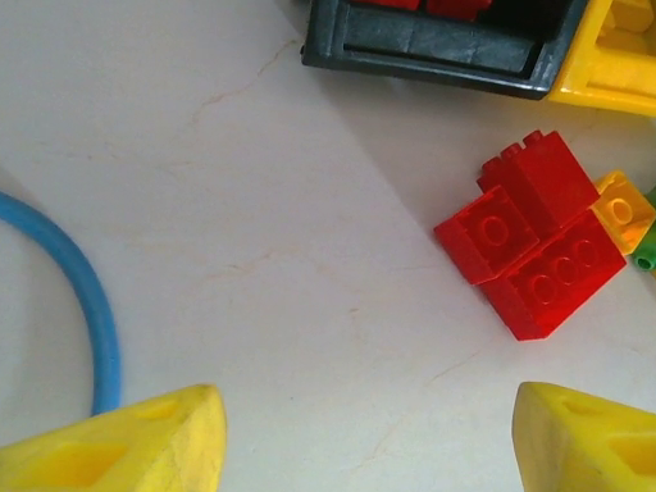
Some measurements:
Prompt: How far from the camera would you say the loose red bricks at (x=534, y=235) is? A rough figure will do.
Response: ~22 centimeters.

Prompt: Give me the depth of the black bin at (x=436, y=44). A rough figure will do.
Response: ~21 centimeters.

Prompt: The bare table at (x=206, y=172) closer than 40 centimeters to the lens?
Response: Yes.

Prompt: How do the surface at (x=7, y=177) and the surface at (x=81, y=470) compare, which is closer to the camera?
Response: The surface at (x=81, y=470).

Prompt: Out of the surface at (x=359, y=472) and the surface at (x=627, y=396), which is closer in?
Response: The surface at (x=359, y=472).

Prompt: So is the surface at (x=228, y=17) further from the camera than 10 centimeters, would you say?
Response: Yes.

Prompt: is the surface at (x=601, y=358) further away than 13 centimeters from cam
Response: Yes.

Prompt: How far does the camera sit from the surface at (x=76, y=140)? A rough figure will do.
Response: ~20 centimeters.

